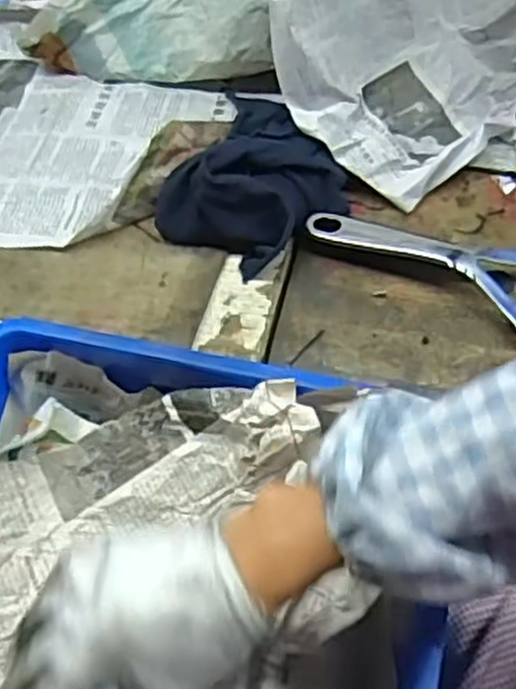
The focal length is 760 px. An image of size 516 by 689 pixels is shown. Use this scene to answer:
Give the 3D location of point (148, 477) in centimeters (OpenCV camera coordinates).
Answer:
(-7.4, 8.8, 52.9)

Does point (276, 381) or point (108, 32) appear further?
point (108, 32)

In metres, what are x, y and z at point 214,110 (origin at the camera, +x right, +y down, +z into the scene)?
(-0.043, -0.237, 0.742)

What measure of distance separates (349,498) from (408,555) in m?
0.036

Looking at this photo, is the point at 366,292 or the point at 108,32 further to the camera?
the point at 108,32

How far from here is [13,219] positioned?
66.8 cm

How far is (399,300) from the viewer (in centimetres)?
58.8

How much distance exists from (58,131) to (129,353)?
30.1cm

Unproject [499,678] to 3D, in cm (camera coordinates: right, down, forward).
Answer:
(17.7, 24.1, 57.8)

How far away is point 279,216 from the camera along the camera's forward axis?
599mm

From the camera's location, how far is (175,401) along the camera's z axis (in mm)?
534

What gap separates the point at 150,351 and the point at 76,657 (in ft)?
0.723

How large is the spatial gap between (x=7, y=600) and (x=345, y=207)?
0.391 m

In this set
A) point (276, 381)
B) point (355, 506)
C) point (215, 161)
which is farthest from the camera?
point (215, 161)

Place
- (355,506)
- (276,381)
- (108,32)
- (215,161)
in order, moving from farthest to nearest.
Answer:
(108,32), (215,161), (276,381), (355,506)

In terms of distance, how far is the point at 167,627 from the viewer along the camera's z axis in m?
0.364

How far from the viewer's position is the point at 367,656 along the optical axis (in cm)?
47.1

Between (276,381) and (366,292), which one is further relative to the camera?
(366,292)

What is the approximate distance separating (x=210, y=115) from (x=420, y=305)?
0.306 meters

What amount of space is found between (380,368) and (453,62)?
12.55 inches

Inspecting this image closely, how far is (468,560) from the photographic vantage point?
0.372 m

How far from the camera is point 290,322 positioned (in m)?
0.586

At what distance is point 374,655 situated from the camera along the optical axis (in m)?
0.472
